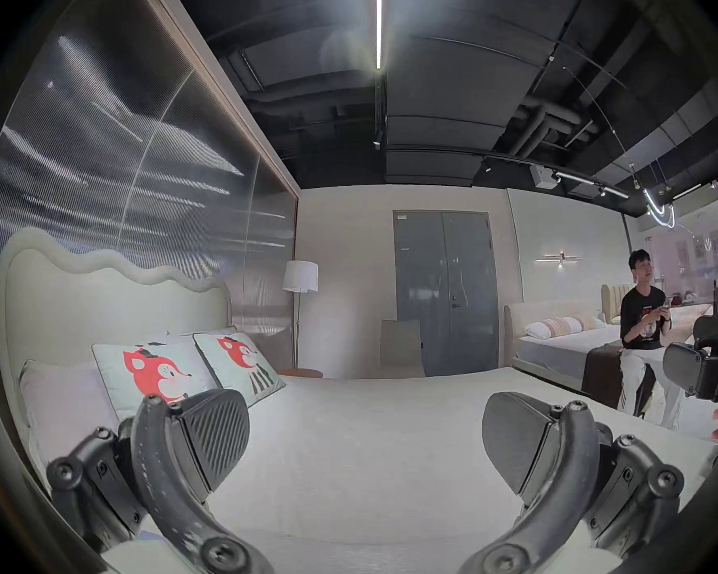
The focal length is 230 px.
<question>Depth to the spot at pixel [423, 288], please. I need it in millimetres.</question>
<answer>2939</answer>
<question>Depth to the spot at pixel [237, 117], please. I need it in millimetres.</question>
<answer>1476</answer>
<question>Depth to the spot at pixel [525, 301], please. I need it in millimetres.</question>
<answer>2758</answer>
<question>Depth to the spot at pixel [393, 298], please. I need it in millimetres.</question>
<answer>2953</answer>
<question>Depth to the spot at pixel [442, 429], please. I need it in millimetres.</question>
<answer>666</answer>
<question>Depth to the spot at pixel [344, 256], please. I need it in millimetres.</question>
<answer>3070</answer>
